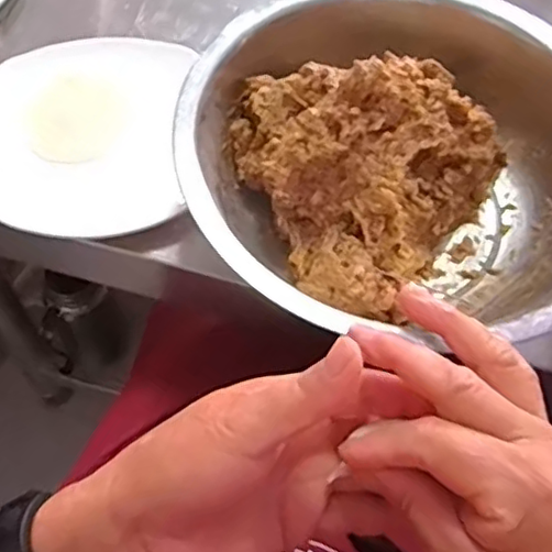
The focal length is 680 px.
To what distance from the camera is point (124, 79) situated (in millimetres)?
523

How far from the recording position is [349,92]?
413 millimetres

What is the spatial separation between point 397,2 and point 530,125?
129 mm

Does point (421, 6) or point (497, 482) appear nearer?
point (497, 482)

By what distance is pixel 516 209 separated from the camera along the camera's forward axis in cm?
48.5

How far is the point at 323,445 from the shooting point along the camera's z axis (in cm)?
28.7

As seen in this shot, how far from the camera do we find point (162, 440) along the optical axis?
251 mm

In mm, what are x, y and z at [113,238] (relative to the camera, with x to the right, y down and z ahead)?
(-111, -26, 460)

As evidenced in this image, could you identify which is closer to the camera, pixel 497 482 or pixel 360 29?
pixel 497 482

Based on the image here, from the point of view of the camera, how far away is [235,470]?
0.244m

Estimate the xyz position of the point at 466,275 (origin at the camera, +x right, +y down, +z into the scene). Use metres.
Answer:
(0.129, -0.001, 0.467)

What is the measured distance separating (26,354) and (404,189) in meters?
0.615

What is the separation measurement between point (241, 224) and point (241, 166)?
0.042 meters

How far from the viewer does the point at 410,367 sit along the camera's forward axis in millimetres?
264

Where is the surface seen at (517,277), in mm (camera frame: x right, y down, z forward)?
(157, 1, 450)

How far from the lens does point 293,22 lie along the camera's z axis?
47.2cm

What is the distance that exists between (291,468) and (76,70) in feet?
1.232

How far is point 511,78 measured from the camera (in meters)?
0.488

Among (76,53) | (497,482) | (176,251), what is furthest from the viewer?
(76,53)

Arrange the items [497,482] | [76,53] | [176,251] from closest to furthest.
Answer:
1. [497,482]
2. [176,251]
3. [76,53]

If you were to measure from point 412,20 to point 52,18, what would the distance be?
30.2cm

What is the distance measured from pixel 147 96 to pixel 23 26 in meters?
0.140
